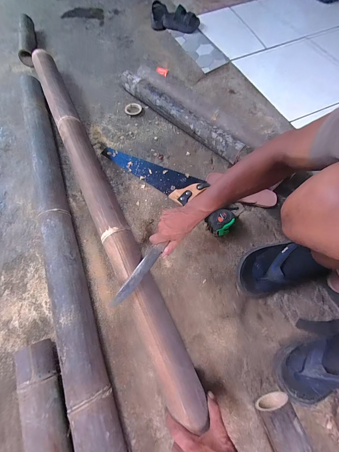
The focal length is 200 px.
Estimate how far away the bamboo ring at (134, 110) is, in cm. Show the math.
Edges: (124, 109), (142, 109)
Physical size ≈ 7.2 cm
Size in the image = 142 − 124 = 18 px
Depth = focal length × physical size / size in the image = 200 × 7.2 / 18 = 80.0 cm
